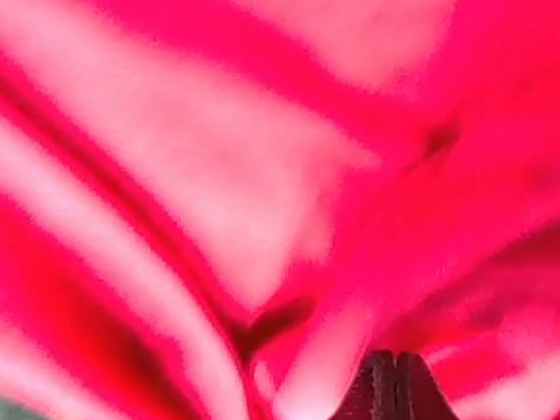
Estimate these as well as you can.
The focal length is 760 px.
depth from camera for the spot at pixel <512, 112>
Roughly 12.6 cm
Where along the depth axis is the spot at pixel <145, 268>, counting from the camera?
Roughly 16.7 cm
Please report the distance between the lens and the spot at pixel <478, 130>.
Roughly 13.0 cm
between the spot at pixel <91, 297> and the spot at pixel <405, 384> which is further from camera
The spot at pixel <91, 297>
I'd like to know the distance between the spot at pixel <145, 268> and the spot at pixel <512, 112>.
Roughly 8.5 cm
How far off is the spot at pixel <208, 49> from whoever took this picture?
Roughly 12.4 cm
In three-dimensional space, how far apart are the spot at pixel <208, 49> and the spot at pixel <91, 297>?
Roughly 7.8 cm
